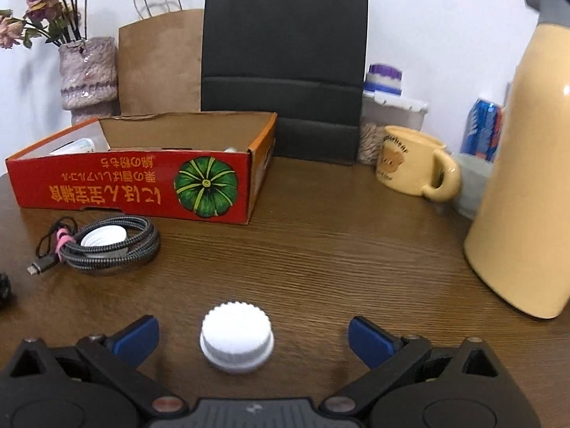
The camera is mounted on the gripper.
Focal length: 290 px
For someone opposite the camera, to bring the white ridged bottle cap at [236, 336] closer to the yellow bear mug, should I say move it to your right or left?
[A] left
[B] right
[A]
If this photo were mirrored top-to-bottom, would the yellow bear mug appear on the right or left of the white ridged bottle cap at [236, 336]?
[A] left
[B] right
[B]
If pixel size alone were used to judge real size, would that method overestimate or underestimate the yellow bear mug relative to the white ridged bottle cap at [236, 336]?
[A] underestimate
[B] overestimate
[A]
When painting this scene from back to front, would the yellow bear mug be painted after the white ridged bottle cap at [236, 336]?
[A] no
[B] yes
[A]
